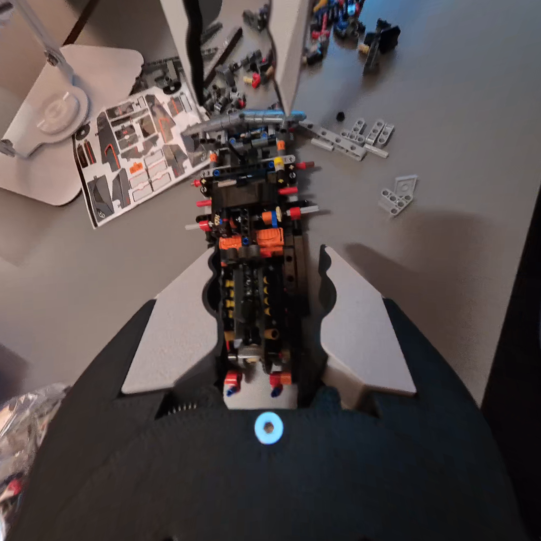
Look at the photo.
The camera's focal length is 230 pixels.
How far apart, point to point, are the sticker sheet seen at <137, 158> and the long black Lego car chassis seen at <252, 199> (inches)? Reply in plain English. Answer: Best guess: 7.0 inches.
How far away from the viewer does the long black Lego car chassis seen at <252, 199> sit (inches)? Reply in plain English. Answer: The camera is 7.0 inches from the long black Lego car chassis seen at <252, 199>.
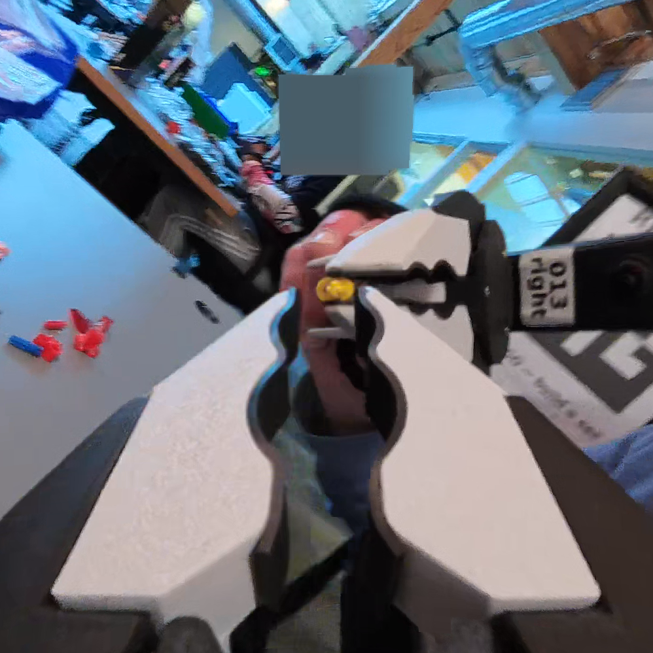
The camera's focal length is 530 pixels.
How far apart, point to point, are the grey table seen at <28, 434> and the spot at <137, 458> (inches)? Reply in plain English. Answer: Best guess: 7.7 inches.
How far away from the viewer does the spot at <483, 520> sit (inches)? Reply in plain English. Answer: The camera is 2.8 inches from the spot at <483, 520>.
